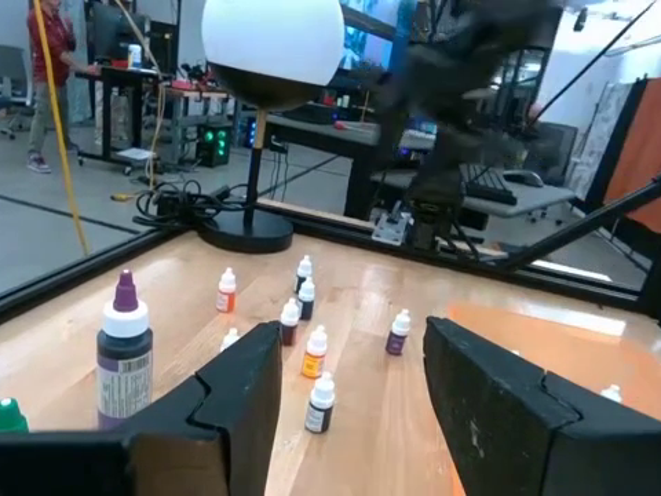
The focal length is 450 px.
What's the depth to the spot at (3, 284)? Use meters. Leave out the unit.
2.07

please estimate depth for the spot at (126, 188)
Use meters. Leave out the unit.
3.96

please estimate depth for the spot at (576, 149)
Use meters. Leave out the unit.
4.19

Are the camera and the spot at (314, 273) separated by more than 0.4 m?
yes

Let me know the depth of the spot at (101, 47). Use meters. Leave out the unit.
3.94

